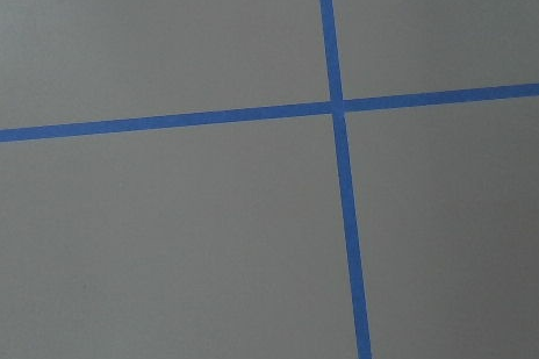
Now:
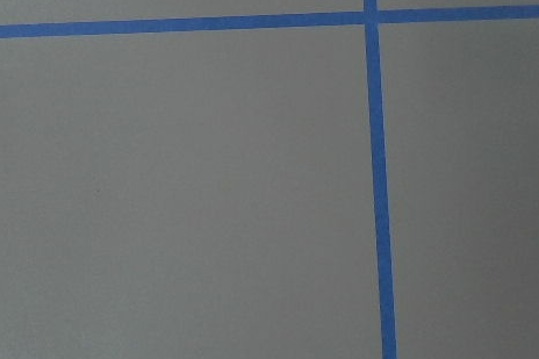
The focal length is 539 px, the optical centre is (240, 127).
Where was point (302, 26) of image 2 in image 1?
[273, 118]
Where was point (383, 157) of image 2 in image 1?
[357, 241]
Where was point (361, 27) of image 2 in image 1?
[329, 116]
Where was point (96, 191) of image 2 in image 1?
[83, 288]
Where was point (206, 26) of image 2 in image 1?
[181, 122]
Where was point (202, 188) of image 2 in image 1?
[185, 280]
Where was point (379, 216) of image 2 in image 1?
[356, 299]
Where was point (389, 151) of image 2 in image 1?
[362, 235]
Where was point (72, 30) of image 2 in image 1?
[54, 133]
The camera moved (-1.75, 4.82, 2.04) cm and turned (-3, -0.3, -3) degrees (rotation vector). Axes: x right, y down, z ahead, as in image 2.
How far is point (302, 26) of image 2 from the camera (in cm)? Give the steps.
Same point in image 1: (273, 118)
Lens distortion: small
Without the rotation = (273, 118) rotated by (3, 0.3, 3) degrees = (277, 92)
Parallax in y = 92 - 26 = 66 px
Pixels from centre = 92 - 127 = -35 px
Depth = (focal length * move down - pixels from centre * move ahead) / parallax = (539 * 4.82 - (-35) * 2.04) / 66 = (2597.98 - (-71.4)) / 66 = 2669.38 / 66 = 40.4 cm
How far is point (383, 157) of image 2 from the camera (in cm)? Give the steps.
Same point in image 1: (357, 241)
Lens distortion: small
Without the rotation = (357, 241) rotated by (3, 0.3, 3) degrees = (353, 218)
Parallax in y = 218 - 157 = 61 px
Pixels from centre = 218 - 127 = 91 px
Depth = (focal length * move down - pixels from centre * move ahead) / parallax = (539 * 4.82 - 91 * 2.04) / 61 = (2597.98 - 185.64) / 61 = 2412.34 / 61 = 39.5 cm
